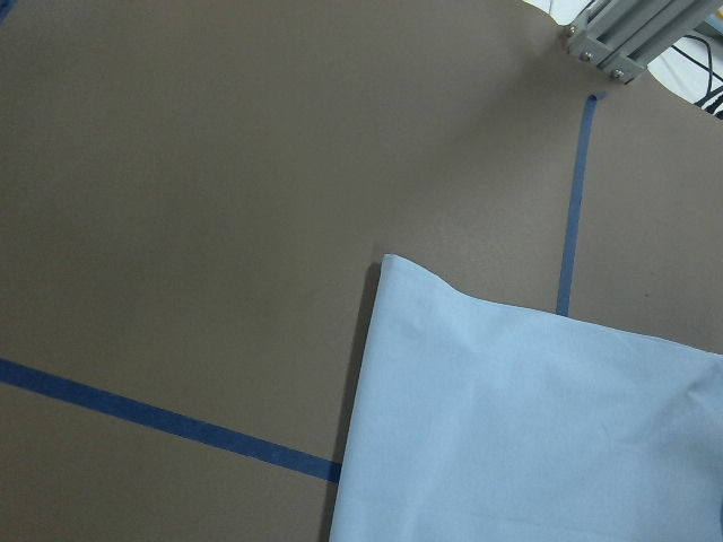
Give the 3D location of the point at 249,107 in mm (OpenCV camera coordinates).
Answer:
(-72, -106, 335)

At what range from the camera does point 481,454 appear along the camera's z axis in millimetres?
316

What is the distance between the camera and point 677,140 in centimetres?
46.4

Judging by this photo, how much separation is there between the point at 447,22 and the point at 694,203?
259mm

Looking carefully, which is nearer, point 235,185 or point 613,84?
point 235,185

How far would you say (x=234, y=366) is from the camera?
0.937 feet

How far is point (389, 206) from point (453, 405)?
13.4cm

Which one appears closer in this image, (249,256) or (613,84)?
(249,256)

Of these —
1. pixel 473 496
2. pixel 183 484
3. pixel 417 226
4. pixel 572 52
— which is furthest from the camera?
pixel 572 52

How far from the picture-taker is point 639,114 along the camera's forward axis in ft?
1.501

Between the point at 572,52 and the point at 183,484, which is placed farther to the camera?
the point at 572,52

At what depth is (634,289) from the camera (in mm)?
397

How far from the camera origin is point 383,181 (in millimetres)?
352

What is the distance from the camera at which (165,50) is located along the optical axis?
32.8 cm

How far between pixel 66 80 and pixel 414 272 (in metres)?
0.234

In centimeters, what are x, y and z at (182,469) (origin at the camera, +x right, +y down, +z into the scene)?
(-9.0, 9.8, 26.3)

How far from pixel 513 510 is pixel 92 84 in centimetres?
35.3

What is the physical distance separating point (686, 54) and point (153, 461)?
27.16 inches

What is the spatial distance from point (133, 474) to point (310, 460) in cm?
8.8

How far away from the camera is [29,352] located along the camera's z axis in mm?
256

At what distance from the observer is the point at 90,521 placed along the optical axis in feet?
0.800

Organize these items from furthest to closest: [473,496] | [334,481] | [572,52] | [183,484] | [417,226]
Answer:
[572,52]
[417,226]
[473,496]
[334,481]
[183,484]

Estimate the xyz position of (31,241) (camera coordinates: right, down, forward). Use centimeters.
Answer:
(-17.1, -1.7, 27.1)
